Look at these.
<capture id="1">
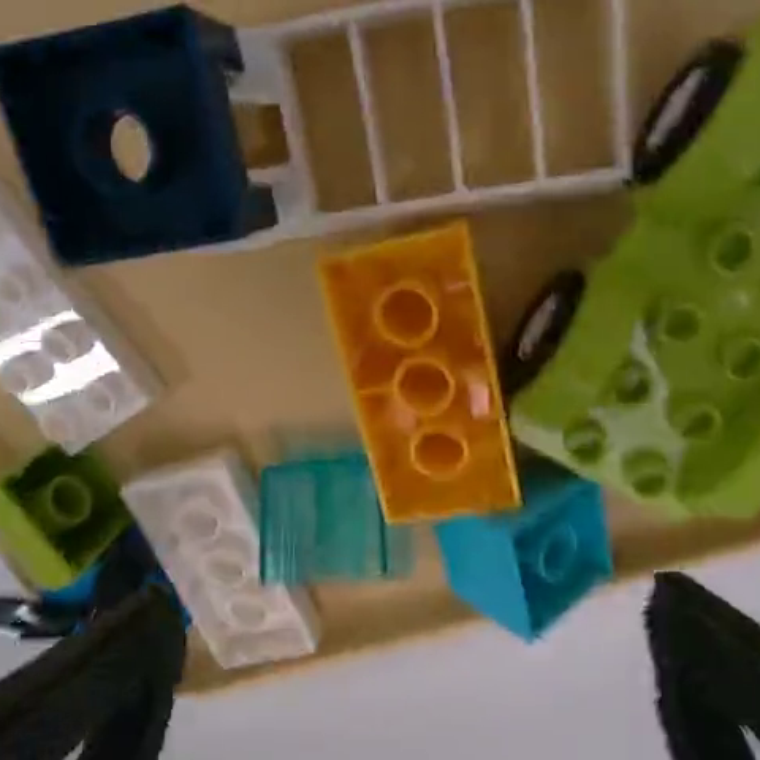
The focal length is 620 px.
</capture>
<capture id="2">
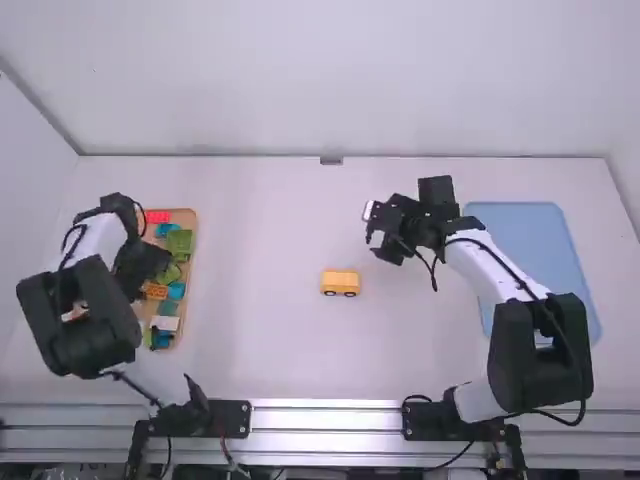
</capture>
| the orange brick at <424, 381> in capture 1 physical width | 3 cm. |
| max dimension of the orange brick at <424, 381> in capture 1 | 6 cm. |
